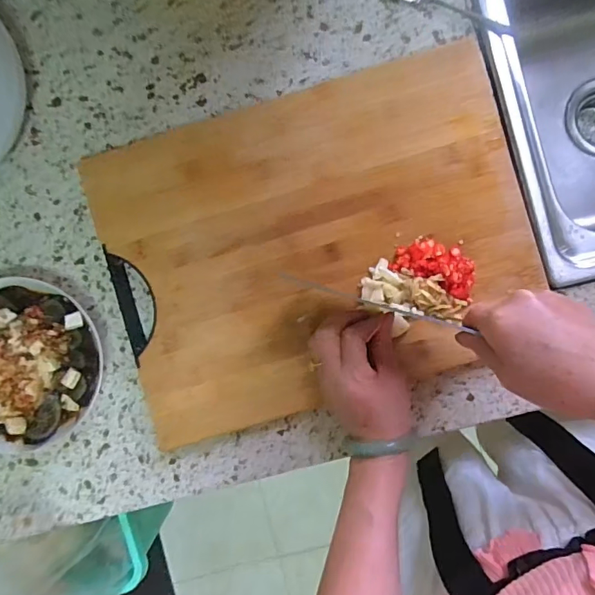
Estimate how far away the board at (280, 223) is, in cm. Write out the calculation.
Endpoints: (139, 373), (538, 247)
Physical span ≈ 40.5 cm
Span in the image = sqrt((538 - 139)^2 + (373 - 247)^2) = 418 px
Focal length ≈ 470 px
Depth = focal length * physical span / span in the image = 470 * 40.5 / 418 = 45.5 cm
